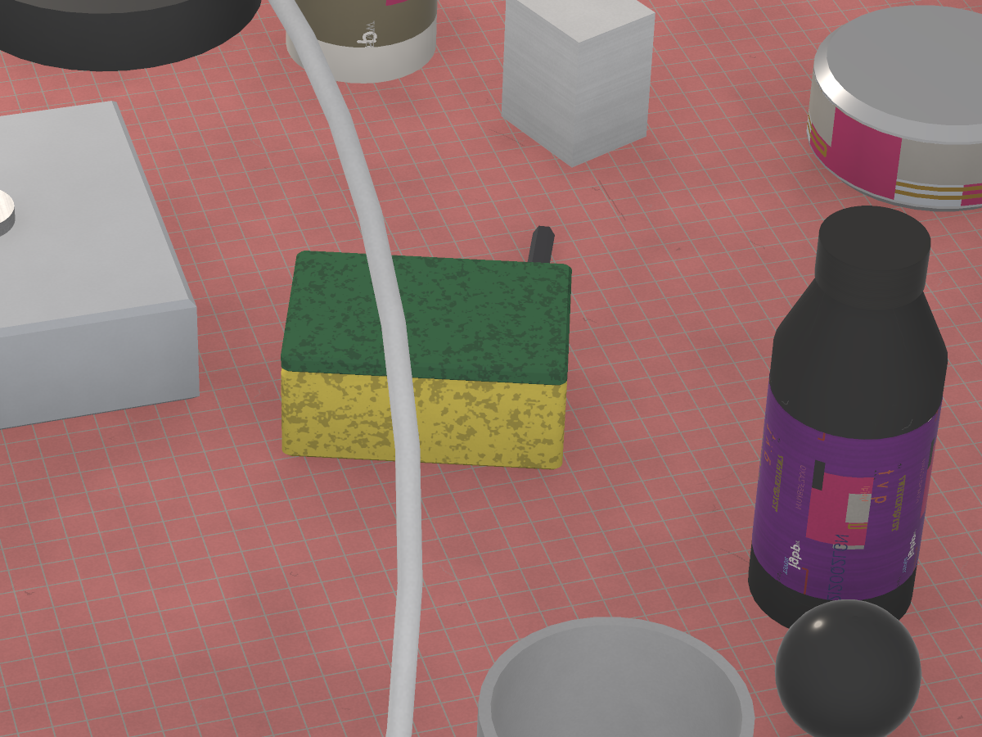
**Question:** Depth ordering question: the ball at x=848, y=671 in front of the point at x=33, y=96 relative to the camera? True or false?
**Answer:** True.

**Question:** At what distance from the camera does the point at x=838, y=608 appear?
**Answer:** Roughly 85.5 centimetres.

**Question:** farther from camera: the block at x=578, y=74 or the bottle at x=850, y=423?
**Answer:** The block.

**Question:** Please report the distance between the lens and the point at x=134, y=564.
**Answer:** Roughly 91.9 centimetres.

